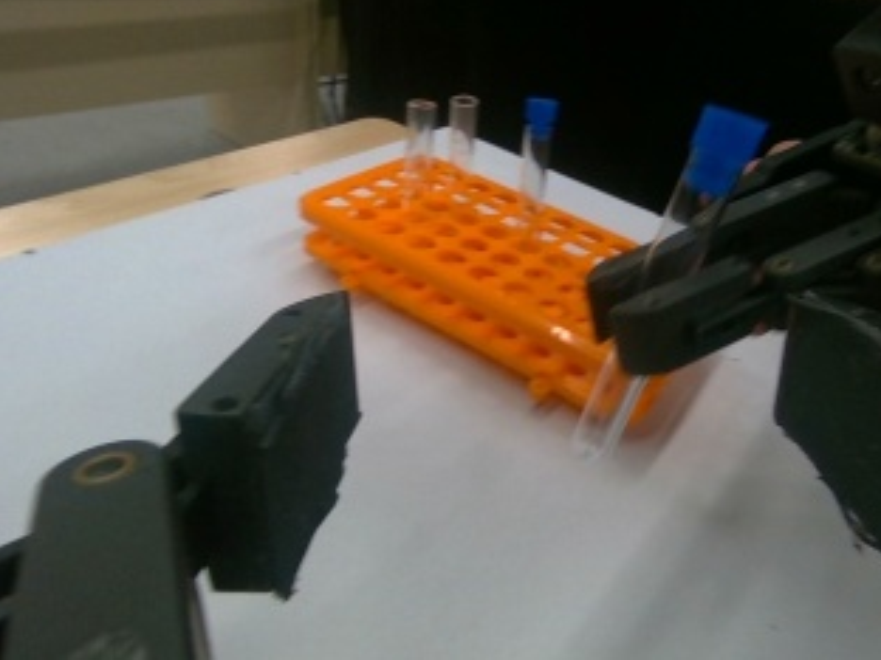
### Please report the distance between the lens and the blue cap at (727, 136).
15.1 cm

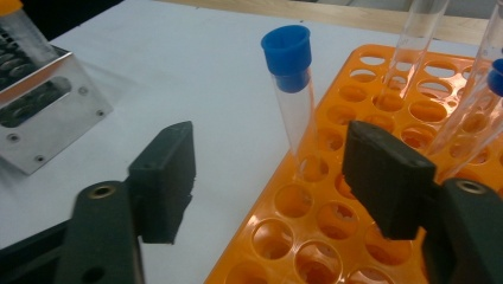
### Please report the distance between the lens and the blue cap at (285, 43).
8.8 cm

